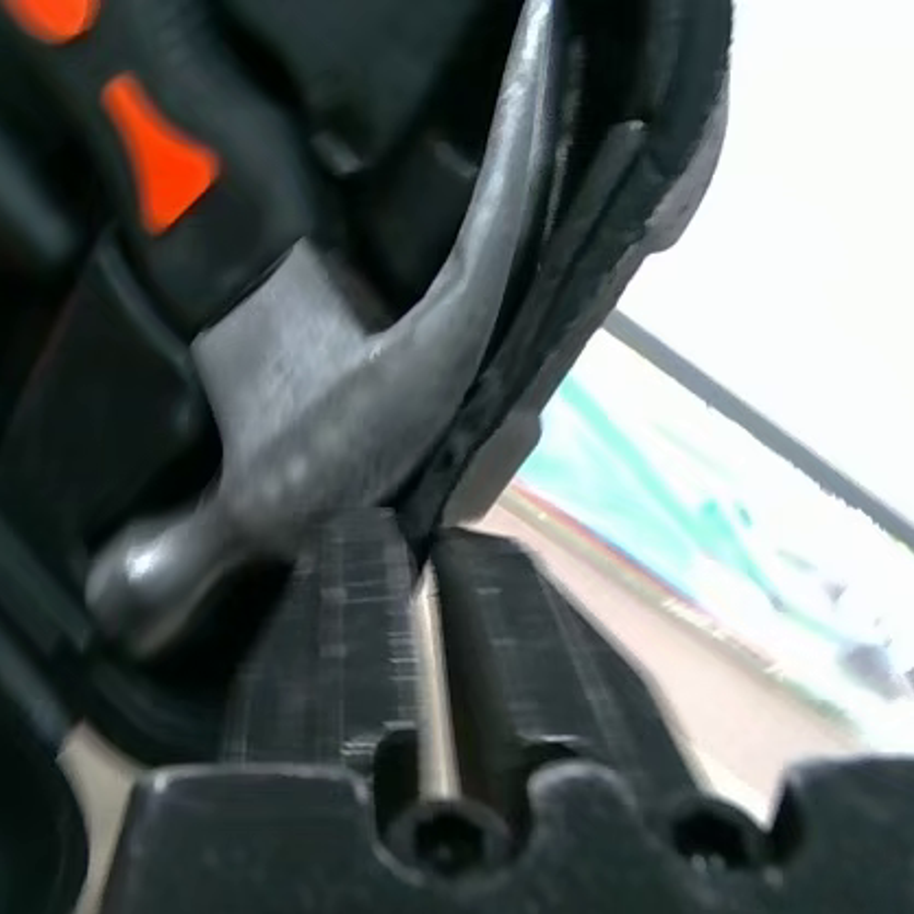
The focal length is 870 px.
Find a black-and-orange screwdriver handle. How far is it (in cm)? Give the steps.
Position in the image: (204, 173)
Edge pixels: (96, 164), (248, 80)
Size in the image = √((248 − 96)² + (164 − 80)²) = 174 px
Actual size ≈ 3.0 cm
Depth = focal length × actual size / size in the image = 870 × 3.0 / 174 = 15.0 cm
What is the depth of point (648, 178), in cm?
10.3
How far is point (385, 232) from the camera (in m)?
0.136
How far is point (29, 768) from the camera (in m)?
0.137
